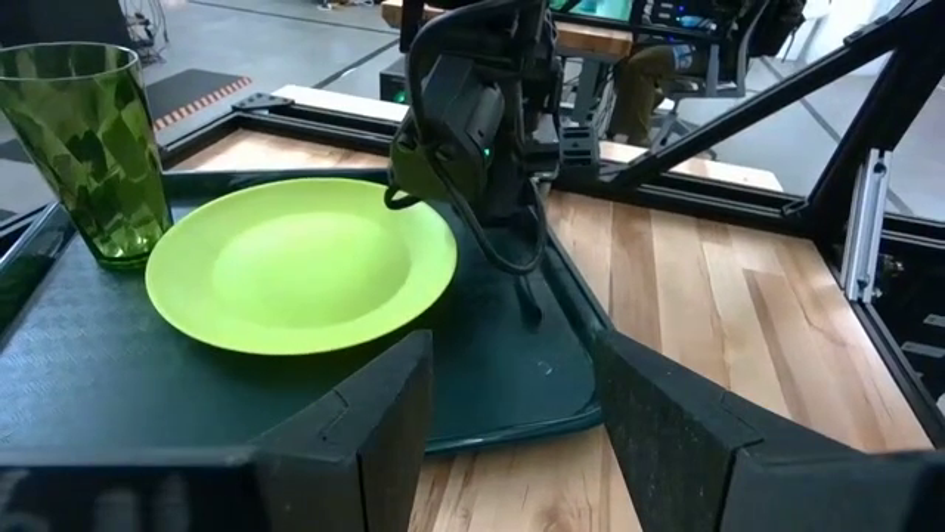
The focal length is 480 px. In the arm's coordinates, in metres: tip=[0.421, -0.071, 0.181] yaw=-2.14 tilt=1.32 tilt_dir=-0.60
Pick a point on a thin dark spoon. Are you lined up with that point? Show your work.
Thin dark spoon: pixel (526, 293)
Going straight down, the gripper lands: below the picture
Offset right in the picture ≈ 0.051 m
Offset up in the picture ≈ 0.252 m
Picture right, in the arm's axes = (cos(yaw), sin(yaw)) = (cos(-2.14), sin(-2.14)) = (-0.539, -0.842)
Picture up, in the arm's axes = (-sin(yaw), cos(yaw)) = (0.842, -0.539)
Move = offset right × picture right + offset up × picture up = 0.051 × (-0.539, -0.842) + 0.252 × (0.842, -0.539) = (0.185, -0.179) m
Target = tip + move = (0.421, -0.071) + (0.185, -0.179) = (0.606, -0.250) m
Length of the move = √(0.185² + (-0.179)²) = 0.257 m
Lined up (within 0.02 m)? 0.257 ≥ 0.02, so no
